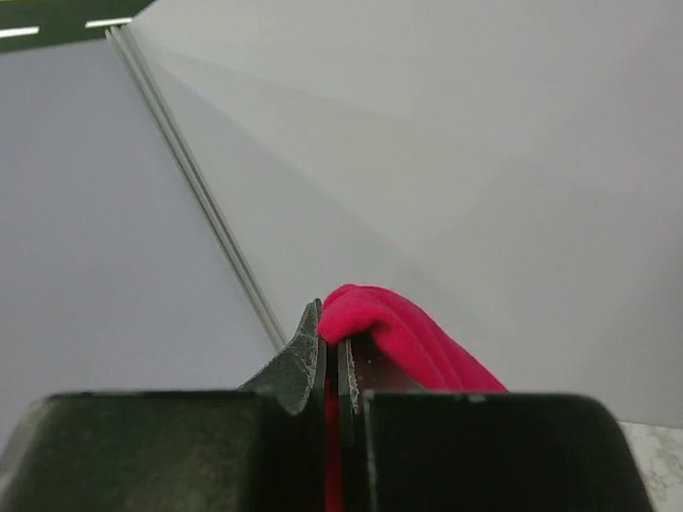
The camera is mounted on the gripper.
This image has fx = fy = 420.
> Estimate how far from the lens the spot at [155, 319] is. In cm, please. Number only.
83.2
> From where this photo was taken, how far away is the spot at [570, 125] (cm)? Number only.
53.8
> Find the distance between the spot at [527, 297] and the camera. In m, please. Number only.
0.696
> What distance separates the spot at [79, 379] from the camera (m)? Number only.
0.711
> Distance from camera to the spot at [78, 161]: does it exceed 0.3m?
Yes.
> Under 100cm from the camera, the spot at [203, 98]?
Yes.
